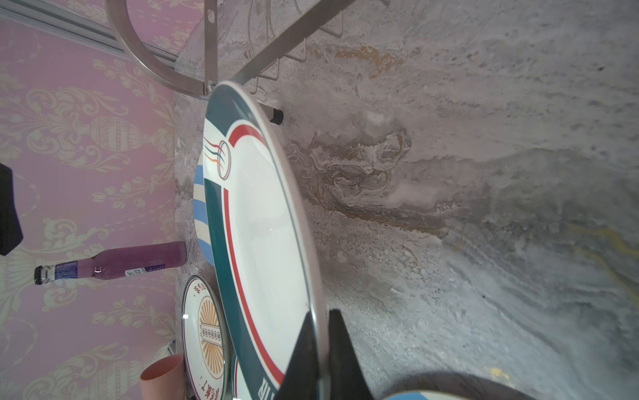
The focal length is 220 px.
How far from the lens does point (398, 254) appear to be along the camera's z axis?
6.60 inches

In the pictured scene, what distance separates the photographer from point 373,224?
183 mm

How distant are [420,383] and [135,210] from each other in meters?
0.696

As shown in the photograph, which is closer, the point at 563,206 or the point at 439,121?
the point at 563,206

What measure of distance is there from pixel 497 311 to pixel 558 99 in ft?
0.358

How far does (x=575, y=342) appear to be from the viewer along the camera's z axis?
0.351 ft

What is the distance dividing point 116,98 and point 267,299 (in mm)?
684

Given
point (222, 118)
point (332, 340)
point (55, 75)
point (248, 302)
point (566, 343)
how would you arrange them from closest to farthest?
point (332, 340), point (566, 343), point (222, 118), point (248, 302), point (55, 75)

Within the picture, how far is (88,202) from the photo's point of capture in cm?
51.6

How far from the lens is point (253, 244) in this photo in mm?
175

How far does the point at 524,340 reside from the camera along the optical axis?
0.392 ft

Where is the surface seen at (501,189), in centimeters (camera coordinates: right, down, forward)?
(10.2, -0.3, 12.7)

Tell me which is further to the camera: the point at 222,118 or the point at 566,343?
the point at 222,118

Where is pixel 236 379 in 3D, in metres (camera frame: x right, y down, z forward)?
(-0.112, 0.229, 0.296)

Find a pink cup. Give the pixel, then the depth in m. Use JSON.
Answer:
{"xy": [162, 377], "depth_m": 0.459}

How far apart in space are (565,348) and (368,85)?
0.626 ft

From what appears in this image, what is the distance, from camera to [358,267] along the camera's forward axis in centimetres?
19.2

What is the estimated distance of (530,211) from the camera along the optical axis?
4.67 inches
